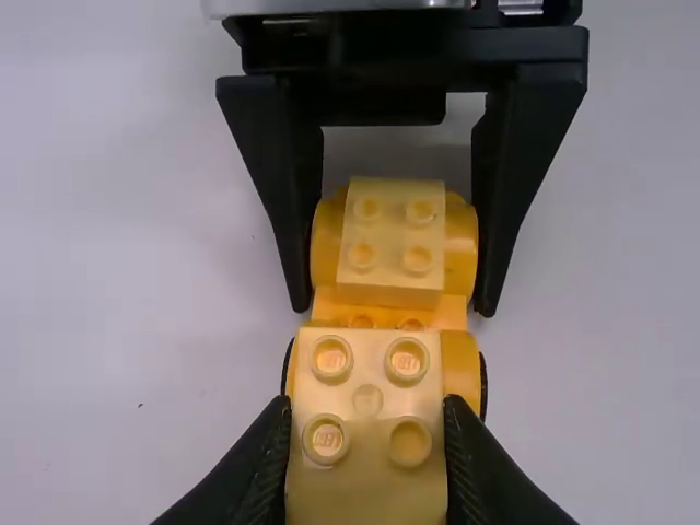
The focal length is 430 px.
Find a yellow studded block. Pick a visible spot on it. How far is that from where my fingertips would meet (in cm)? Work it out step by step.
Where the fingertips would meet: at (361, 421), depth ≈ 9.5 cm
Yellow studded block: at (392, 245), depth ≈ 12.9 cm
Forward = object depth - fingertip depth = 12.9 - 9.5 = 3.4 cm
Right of the fingertips ≈ 0.9 cm
Down from the fingertips ≈ -4.1 cm
Distance = √(forward² + right² + down²) = √(3.4² + 0.9² + (-4.1)²) = 5.4 cm
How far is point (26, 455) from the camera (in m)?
0.148
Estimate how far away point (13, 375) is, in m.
0.161
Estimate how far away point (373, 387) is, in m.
0.090
